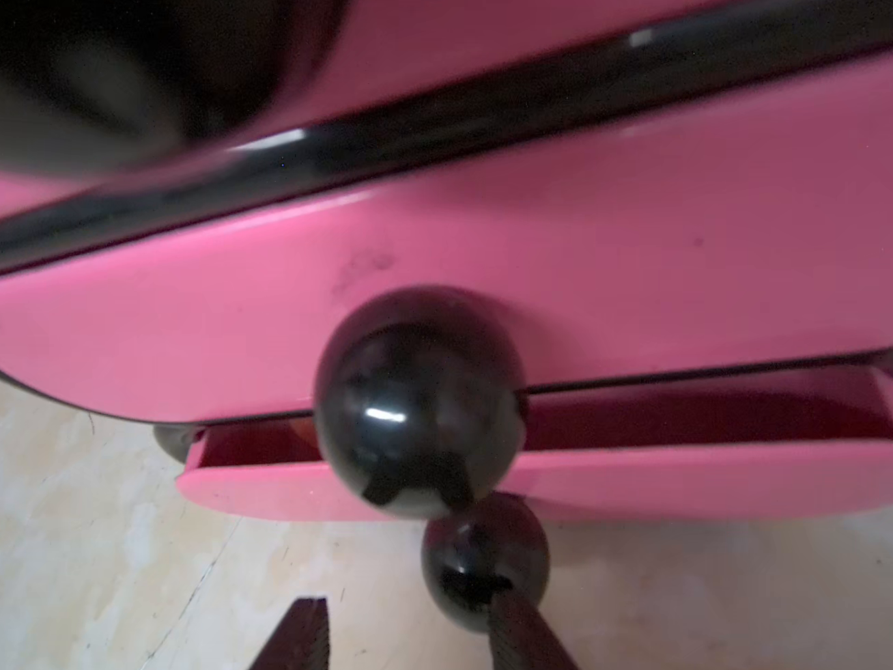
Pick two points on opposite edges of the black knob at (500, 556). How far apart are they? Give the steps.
Real span ≈ 2.9 cm
Endpoints: (428, 588), (545, 537)
Span in pixels = sqrt((545 - 428)^2 + (588 - 537)^2) = 128 px
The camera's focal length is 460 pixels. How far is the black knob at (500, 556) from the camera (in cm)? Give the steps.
Depth = focal length * real span / span in pixels = 460 * 2.9 / 128 = 10.4 cm
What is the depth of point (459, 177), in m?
0.05
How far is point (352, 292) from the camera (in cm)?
6.9
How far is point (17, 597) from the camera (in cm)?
19.1
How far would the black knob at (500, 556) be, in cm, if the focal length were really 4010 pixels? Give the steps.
Depth = focal length * real span / span in pixels = 4010 * 2.9 / 128 = 90.9 cm
